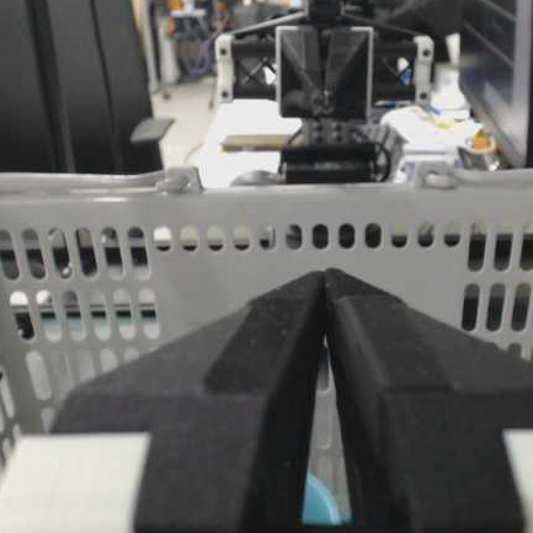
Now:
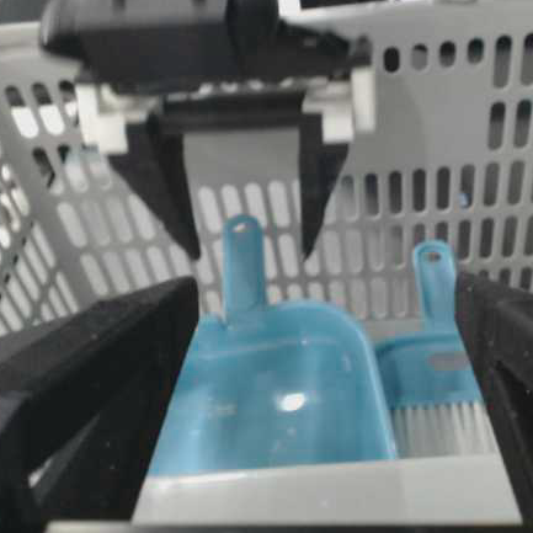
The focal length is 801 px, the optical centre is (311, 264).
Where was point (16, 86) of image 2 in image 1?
[7, 230]
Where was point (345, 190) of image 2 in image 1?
hidden
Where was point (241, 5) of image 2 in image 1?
moved
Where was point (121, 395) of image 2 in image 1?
on the gripper
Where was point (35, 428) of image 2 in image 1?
on the gripper
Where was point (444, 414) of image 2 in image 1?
out of view
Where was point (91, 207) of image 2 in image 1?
[62, 360]
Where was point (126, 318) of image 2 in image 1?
on the gripper
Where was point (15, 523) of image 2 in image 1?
on the gripper
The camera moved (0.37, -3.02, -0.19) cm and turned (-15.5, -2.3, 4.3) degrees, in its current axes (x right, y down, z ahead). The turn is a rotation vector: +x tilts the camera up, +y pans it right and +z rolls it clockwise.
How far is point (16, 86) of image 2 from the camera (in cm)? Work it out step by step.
Same point in image 1: (7, 230)
Lens distortion: small
Without the rotation = (7, 230) rotated by (15.5, 2.3, -4.3) degrees = (20, 30)
Parallax in y = 30 - 86 = -56 px
Pixels from centre = 30 - 264 = -234 px
Depth = (focal length · move down - pixels from centre · move ahead) / parallax = (801 · (-3.02) - (-234) · (-0.19)) / (-56) = (-2419.02 - 44.46) / (-56) = -2463.48 / (-56) = 44.0 cm
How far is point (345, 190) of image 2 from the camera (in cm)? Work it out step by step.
Same point in image 1: hidden, so can't triangulate
Depth ≈ 51.1 cm
